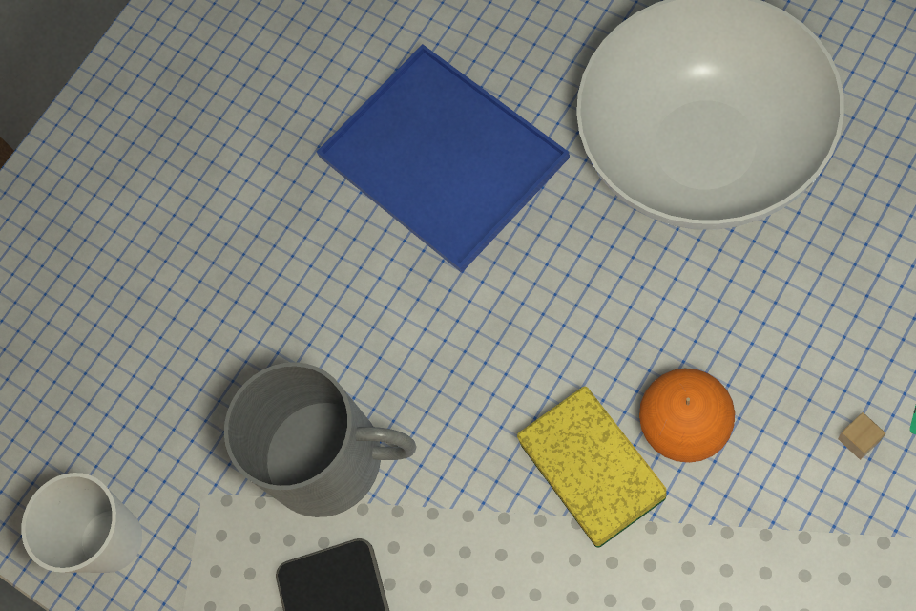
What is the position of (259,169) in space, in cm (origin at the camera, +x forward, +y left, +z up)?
(105.0, 16.9, 11.6)

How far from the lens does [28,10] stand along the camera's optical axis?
2.161 m

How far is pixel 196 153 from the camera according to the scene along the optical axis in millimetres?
1065

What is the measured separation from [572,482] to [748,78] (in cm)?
36.2

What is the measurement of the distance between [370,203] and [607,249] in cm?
20.0

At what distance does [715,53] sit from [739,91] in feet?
0.119

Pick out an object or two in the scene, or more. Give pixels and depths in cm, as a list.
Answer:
- block (862,435): 87.6 cm
- bowl (710,111): 100.2 cm

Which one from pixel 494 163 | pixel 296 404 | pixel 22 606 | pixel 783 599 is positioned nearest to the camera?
pixel 783 599

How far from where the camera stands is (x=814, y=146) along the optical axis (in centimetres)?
94.6

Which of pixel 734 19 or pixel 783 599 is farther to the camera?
pixel 734 19

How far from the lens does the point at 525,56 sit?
1050 mm

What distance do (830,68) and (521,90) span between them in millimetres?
252

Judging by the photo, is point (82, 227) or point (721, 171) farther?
point (82, 227)

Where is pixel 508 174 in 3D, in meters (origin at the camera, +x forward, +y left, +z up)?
(1.010, -0.041, 0.107)

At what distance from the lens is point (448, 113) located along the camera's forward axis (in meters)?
1.038

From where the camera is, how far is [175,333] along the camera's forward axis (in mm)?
1008

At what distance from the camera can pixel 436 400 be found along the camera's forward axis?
37.59 inches

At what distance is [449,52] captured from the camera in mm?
1063
